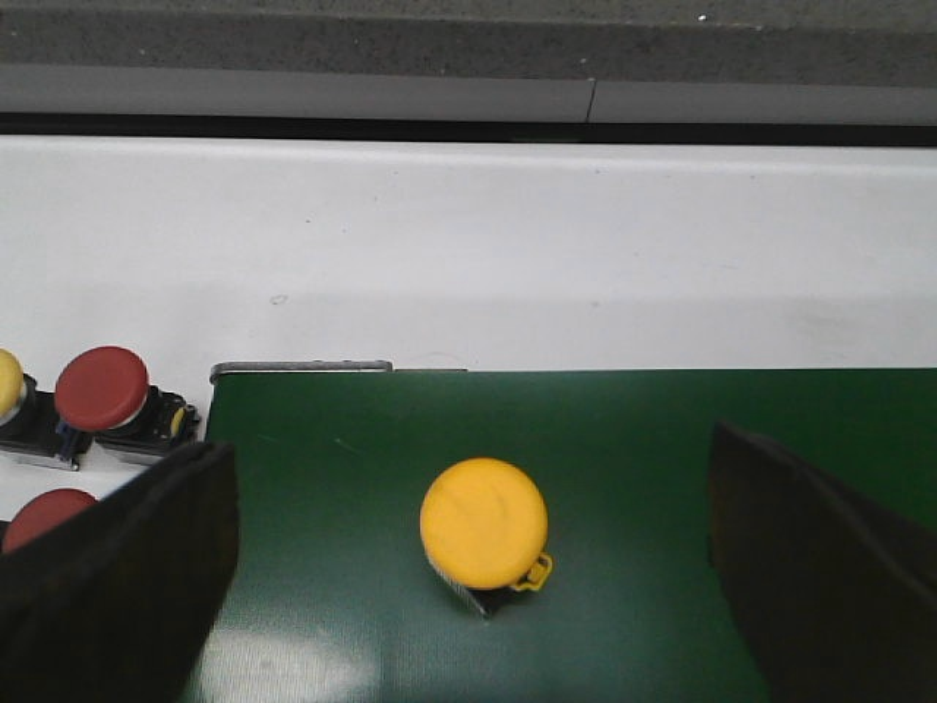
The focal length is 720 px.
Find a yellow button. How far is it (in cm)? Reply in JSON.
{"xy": [483, 516], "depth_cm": 24.0}
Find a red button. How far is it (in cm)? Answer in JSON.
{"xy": [103, 388], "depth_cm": 30.1}
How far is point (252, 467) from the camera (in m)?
0.29
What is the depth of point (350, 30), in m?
0.38
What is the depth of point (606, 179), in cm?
44.8
